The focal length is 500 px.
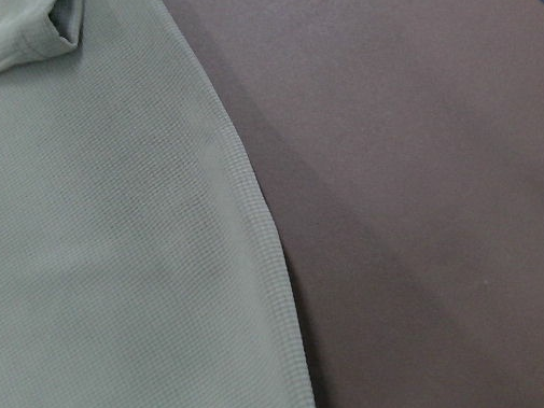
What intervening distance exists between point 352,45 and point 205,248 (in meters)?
0.112

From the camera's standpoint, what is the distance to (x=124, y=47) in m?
0.248

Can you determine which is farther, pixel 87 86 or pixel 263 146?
pixel 87 86

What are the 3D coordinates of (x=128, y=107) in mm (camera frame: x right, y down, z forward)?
(-70, -47, 242)

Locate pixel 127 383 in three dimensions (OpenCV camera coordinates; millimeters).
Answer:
(-63, 78, 217)

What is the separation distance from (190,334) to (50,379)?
0.233 feet

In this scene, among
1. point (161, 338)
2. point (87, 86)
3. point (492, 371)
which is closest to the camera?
point (492, 371)

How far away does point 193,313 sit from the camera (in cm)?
21.5

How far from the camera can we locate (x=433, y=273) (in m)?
0.199

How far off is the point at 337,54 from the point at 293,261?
9.5 centimetres

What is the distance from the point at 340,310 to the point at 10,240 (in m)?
0.164

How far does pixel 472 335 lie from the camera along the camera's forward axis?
192 mm

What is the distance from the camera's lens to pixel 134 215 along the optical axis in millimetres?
231

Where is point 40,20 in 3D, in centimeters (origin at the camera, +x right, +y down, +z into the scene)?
(-11.2, -8.9, 24.0)

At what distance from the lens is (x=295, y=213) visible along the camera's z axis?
0.216m

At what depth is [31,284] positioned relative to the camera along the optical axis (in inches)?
9.32

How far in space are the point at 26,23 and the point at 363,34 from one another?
0.535 ft

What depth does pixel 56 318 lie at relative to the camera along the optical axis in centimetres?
23.1

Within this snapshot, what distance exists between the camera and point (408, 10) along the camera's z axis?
8.73 inches

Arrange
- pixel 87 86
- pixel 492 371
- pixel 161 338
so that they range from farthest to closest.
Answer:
pixel 87 86 > pixel 161 338 > pixel 492 371

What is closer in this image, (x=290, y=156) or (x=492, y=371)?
(x=492, y=371)

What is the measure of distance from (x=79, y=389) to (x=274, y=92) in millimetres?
160

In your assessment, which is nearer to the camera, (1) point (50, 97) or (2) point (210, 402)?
(2) point (210, 402)
